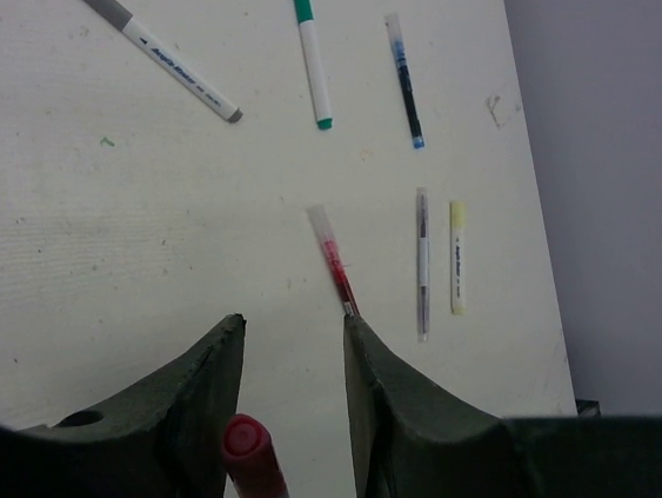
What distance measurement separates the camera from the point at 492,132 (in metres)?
0.594

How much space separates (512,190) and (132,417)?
0.609m

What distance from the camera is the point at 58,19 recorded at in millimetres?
266

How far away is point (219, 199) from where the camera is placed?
32.1cm

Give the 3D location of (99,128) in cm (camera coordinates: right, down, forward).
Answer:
(-14.0, -7.3, 27.4)

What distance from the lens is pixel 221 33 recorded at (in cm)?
34.1

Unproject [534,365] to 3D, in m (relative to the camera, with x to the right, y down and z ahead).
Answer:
(0.261, 0.149, 0.588)

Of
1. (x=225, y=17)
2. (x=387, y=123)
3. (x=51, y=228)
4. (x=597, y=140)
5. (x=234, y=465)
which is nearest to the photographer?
(x=234, y=465)

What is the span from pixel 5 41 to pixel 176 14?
11.2 cm

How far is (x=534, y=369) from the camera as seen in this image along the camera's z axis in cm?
58.7

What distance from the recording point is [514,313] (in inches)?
22.47

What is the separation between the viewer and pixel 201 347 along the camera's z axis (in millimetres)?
114

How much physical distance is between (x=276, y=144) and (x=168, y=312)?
155 millimetres

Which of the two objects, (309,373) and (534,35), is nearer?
(309,373)

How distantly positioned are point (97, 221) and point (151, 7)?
0.153 meters

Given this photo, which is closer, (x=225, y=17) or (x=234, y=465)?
(x=234, y=465)

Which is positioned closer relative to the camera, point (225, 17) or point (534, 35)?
point (225, 17)

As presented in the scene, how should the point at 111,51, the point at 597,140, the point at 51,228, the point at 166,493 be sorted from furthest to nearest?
the point at 597,140 > the point at 111,51 > the point at 51,228 > the point at 166,493

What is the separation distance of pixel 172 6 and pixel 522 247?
49.6 centimetres

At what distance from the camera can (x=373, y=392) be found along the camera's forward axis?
3.41 inches

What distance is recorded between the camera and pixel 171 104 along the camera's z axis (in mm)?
307

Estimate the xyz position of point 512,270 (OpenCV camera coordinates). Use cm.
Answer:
(22.9, 2.7, 58.1)

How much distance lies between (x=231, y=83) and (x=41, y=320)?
206mm
